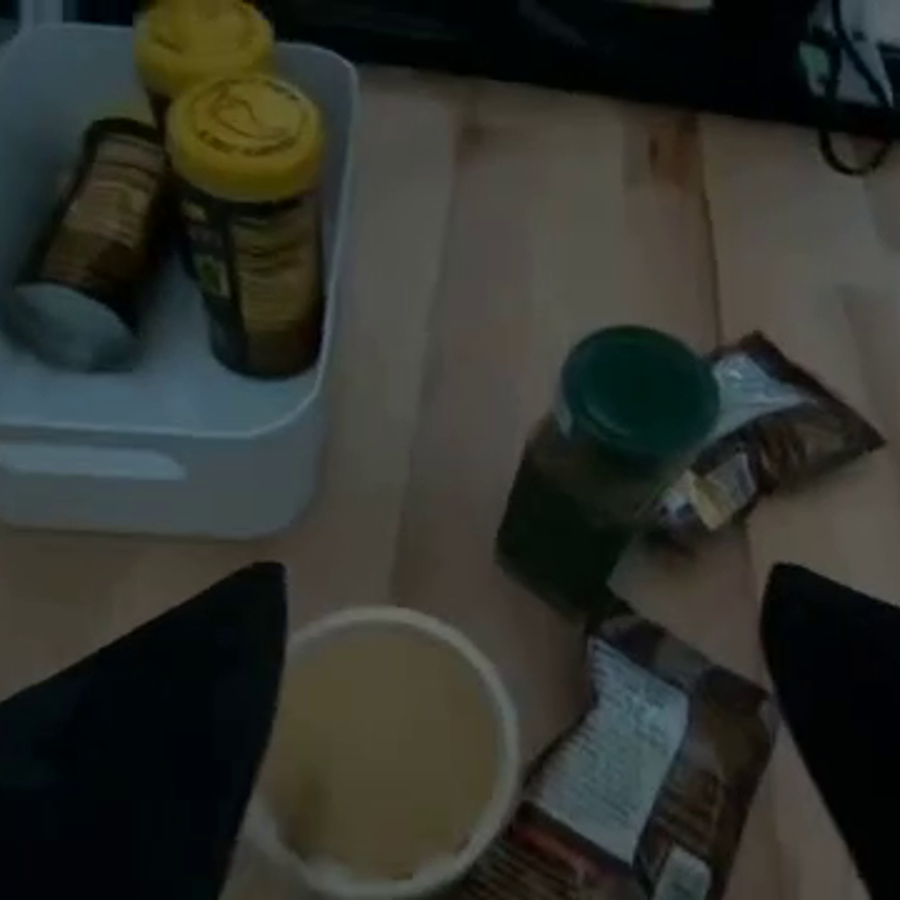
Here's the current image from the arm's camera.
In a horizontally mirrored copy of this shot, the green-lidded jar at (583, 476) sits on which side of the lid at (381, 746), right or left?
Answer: left
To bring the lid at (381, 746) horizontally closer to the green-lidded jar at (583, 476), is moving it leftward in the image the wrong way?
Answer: yes
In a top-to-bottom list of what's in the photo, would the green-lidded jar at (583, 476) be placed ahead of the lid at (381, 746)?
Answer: yes
